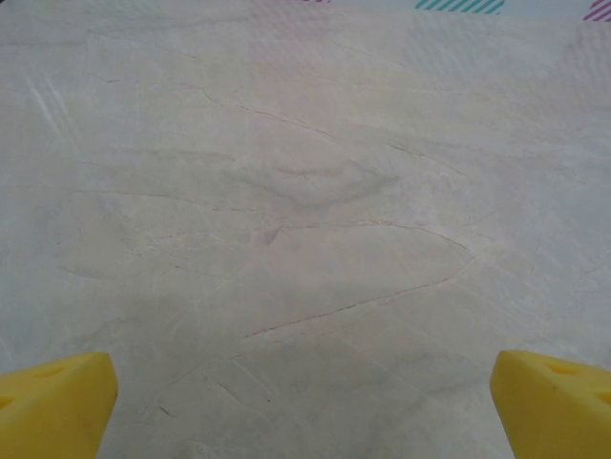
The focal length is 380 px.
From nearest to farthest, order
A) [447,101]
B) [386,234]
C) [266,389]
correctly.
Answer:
[266,389] → [386,234] → [447,101]

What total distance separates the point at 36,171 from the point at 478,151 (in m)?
0.26

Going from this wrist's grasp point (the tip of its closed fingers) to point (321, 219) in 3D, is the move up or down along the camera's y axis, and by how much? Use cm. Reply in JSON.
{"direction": "up", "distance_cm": 4.1}

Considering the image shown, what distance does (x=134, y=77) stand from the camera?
26.9 centimetres

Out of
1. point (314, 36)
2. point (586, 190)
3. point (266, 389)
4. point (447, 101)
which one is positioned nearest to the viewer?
point (266, 389)

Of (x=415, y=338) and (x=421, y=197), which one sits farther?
(x=421, y=197)

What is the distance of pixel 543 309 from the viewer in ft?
0.56

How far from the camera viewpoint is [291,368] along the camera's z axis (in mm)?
150

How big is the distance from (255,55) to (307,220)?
0.563ft

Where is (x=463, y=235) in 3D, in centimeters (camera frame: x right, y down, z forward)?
(8.6, 0.3, 19.6)

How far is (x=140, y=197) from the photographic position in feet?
0.66

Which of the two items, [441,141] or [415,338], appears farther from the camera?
[441,141]

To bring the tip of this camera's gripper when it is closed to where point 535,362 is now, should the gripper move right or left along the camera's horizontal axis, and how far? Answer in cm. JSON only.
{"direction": "right", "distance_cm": 5.1}

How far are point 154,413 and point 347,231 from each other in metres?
0.12

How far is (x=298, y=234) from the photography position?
19.1 cm

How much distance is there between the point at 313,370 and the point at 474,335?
7.2cm

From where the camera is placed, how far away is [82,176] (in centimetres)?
20.7

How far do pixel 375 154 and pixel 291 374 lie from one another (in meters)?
0.14

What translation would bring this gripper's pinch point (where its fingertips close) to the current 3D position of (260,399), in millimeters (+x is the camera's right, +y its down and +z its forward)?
(-16, 29, 49)

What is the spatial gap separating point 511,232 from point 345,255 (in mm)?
92

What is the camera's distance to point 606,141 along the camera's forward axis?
0.25 m

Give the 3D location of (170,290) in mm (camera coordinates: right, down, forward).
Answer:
(-58, 27, 168)

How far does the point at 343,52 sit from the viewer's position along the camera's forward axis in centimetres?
30.8

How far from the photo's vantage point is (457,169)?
22.7 centimetres

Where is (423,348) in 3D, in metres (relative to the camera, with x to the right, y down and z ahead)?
(0.052, 0.050, 0.157)

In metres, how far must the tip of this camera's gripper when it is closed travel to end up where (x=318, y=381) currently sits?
0.06

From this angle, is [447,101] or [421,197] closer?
[421,197]
